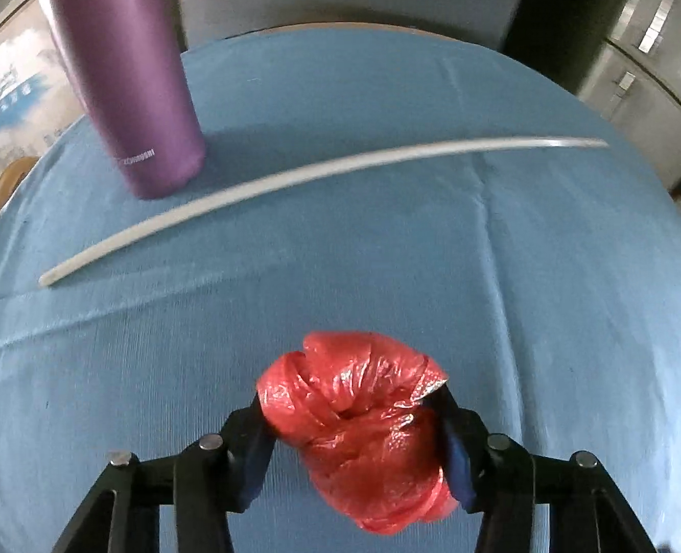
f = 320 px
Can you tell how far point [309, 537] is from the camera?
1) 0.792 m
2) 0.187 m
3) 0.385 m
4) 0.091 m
4)
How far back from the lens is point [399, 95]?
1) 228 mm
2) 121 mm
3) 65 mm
1)
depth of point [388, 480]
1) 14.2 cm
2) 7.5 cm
2)
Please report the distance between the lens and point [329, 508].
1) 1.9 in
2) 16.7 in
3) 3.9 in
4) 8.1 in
3)
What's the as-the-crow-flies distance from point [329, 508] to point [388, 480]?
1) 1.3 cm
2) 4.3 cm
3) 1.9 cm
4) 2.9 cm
2)
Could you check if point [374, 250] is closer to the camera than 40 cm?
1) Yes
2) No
1)
